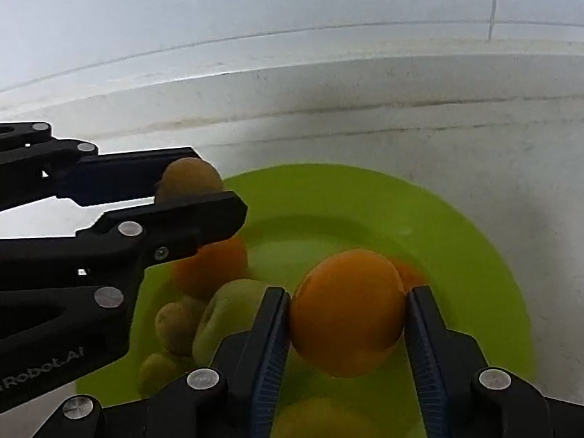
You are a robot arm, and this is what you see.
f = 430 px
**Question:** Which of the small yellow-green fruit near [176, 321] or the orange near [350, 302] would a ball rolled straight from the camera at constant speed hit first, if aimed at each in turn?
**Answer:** The orange

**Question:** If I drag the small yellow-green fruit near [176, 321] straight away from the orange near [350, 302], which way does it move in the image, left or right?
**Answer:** Left

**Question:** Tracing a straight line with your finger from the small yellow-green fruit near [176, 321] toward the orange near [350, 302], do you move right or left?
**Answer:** Right

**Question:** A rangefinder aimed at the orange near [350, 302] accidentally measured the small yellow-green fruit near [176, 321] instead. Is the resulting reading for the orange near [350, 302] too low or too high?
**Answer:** Too high

